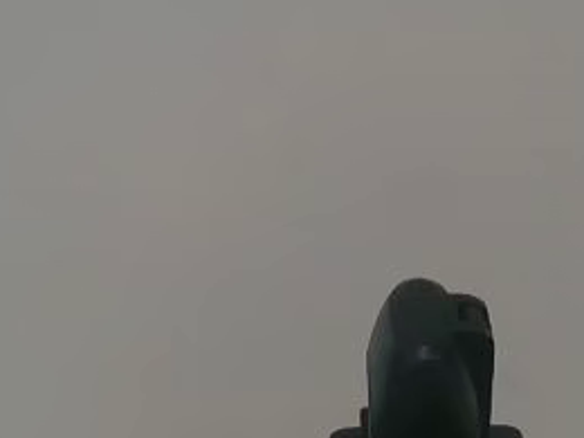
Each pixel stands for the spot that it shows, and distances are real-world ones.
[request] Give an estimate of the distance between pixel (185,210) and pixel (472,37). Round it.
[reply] Around 26 centimetres.
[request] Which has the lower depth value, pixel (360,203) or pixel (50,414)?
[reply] That's pixel (360,203).
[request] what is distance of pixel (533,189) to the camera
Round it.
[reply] Depth: 55 centimetres.
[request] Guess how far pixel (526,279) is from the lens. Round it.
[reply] 57 centimetres.
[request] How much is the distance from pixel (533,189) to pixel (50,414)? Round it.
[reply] Just about 48 centimetres.
